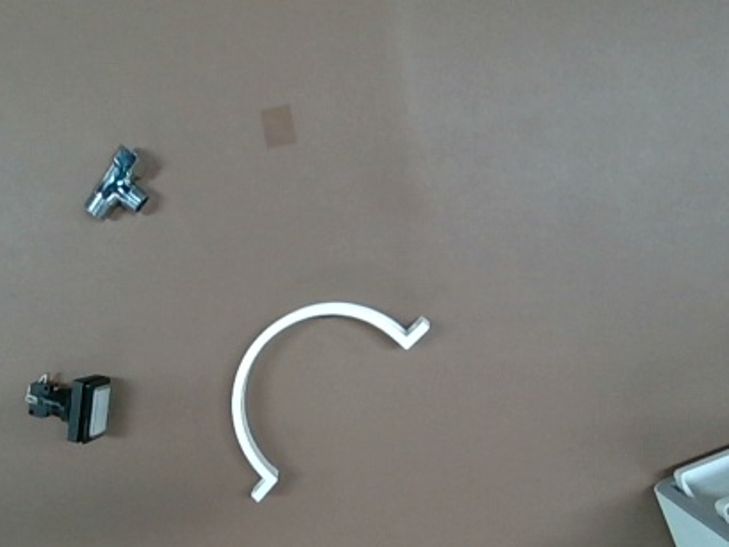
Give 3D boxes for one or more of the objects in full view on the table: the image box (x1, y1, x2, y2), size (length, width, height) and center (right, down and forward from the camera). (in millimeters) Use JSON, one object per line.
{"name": "white curved plastic part", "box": [232, 301, 430, 502], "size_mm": [196, 91, 22], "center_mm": [-50, 81, 543]}

